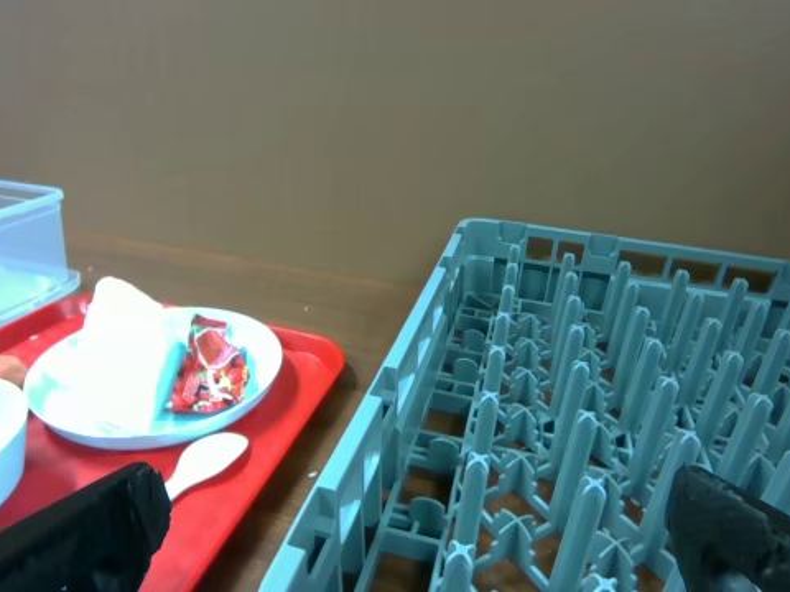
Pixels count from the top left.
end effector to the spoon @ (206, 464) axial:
20 centimetres
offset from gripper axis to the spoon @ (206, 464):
14 centimetres left; 17 centimetres down
